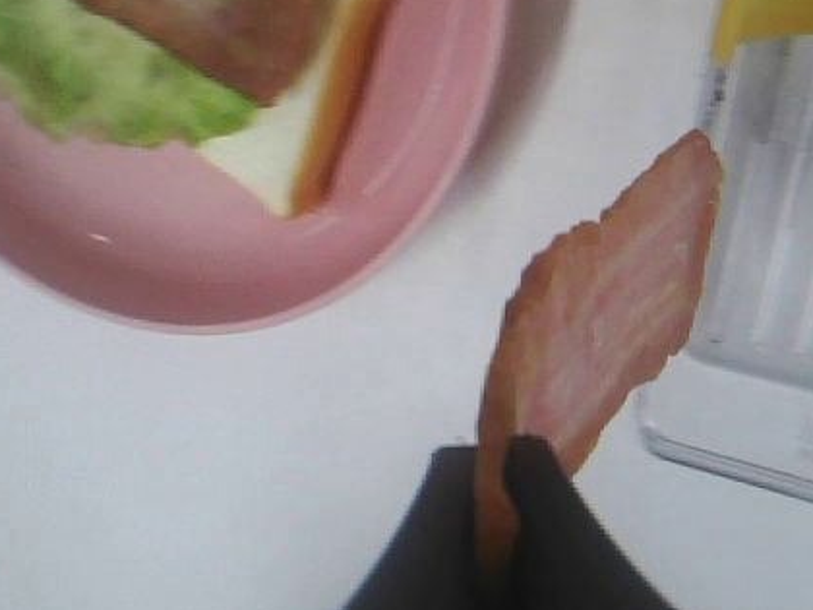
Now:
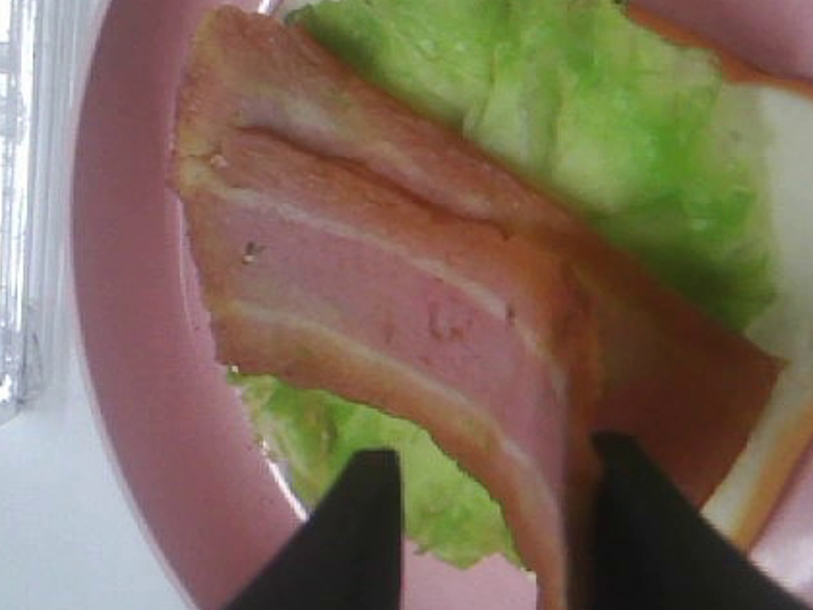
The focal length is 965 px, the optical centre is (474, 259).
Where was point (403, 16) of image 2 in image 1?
out of view
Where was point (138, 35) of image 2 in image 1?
out of view
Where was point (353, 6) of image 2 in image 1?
out of view
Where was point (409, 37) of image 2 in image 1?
out of view
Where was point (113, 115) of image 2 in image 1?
out of view
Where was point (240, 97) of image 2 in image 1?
out of view
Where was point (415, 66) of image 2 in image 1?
out of view
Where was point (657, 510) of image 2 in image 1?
on the gripper
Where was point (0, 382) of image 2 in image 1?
out of view
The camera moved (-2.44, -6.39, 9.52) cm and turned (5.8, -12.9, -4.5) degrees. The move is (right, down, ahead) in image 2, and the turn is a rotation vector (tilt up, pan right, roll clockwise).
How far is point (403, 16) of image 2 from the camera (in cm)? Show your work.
Same point in image 1: out of view, so can't triangulate
Depth ≈ 17.4 cm
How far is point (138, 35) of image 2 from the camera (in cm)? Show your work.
Same point in image 1: out of view, so can't triangulate
Depth ≈ 20.8 cm
